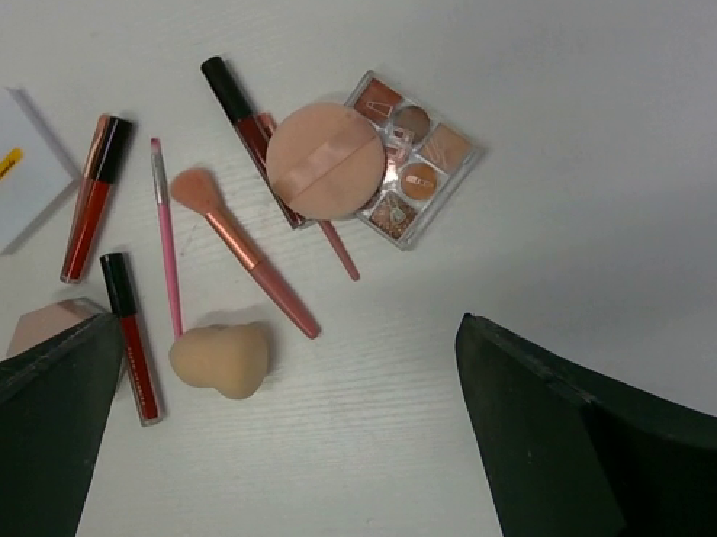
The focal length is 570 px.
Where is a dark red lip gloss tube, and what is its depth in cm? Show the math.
Pixel: (113, 266)
Edges: (111, 254), (153, 423)
Apparent size = √((153 − 111)² + (423 − 254)²) = 174 px
True size ≈ 10.2 cm
Distance = focal length × true size / apparent size = 570 × 10.2 / 174 = 33.4 cm
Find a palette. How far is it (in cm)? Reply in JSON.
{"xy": [430, 157], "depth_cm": 28.4}
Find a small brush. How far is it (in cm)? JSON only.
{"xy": [195, 189], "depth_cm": 31.7}
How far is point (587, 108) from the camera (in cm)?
26.9
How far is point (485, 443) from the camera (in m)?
0.126
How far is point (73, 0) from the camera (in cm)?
34.0
